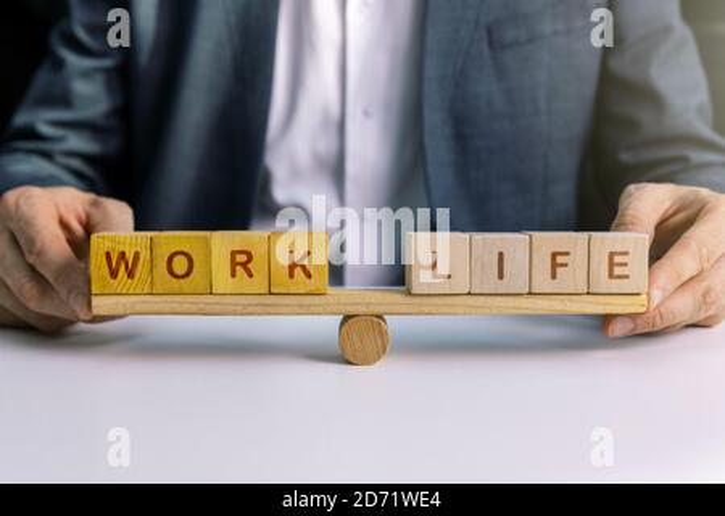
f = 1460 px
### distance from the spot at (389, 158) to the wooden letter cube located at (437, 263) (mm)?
321

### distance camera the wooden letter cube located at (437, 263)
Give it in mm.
697

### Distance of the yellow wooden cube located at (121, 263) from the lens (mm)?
700

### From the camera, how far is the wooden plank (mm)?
704

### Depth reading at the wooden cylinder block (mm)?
717

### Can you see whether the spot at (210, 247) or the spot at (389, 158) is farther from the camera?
spot at (389, 158)

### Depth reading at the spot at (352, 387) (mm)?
686

